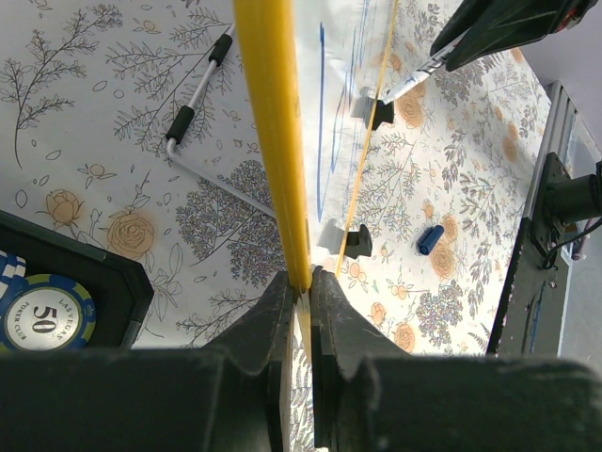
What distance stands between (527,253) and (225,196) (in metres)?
0.435

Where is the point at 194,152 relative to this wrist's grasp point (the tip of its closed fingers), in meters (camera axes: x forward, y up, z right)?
(0.138, 0.072, -0.077)

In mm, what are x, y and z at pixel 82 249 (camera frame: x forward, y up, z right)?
(185, -10, -99)

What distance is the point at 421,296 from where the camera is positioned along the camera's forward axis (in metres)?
0.393

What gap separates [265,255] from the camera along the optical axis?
30.1 centimetres

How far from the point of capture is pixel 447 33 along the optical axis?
28.2cm

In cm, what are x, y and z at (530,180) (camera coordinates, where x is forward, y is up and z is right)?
(59.6, 6.9, 34.6)

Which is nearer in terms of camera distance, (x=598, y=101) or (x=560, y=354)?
(x=560, y=354)

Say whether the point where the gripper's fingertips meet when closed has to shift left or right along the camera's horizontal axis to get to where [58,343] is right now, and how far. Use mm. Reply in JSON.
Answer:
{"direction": "left", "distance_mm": 107}

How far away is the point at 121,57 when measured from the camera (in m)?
0.272

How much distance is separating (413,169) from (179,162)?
256 mm

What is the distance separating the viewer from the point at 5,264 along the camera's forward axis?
161mm

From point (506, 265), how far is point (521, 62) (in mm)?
396

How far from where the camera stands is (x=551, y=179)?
0.618 metres

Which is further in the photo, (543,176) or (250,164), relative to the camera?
(543,176)

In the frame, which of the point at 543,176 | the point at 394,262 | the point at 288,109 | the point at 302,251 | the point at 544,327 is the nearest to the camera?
the point at 288,109

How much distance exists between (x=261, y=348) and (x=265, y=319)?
1.7 centimetres

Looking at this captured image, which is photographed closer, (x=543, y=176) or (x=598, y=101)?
(x=543, y=176)

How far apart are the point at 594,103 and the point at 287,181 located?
930mm

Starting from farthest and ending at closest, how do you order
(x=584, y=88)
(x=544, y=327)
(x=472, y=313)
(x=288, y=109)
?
1. (x=584, y=88)
2. (x=544, y=327)
3. (x=472, y=313)
4. (x=288, y=109)

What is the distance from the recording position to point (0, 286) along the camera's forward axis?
154 mm

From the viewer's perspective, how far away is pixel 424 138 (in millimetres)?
457

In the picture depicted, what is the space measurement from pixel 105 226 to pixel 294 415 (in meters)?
0.179

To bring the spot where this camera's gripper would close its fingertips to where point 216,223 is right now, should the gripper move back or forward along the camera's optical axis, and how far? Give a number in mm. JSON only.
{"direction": "forward", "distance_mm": 135}

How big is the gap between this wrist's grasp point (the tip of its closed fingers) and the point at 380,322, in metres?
0.224

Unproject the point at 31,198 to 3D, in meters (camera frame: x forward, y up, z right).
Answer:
(0.224, 0.015, -0.147)

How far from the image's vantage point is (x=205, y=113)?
0.982ft
